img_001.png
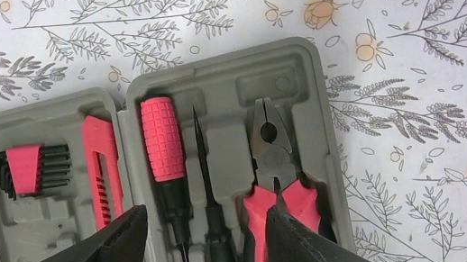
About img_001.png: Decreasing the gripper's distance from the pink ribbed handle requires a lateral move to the left.
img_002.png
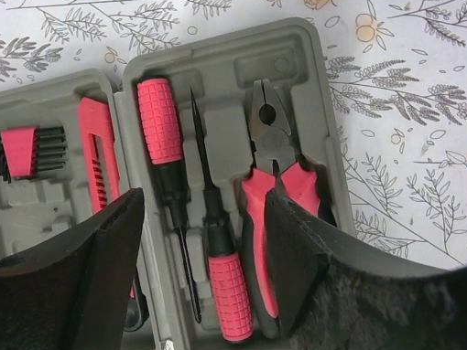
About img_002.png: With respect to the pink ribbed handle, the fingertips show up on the right side of the frame.
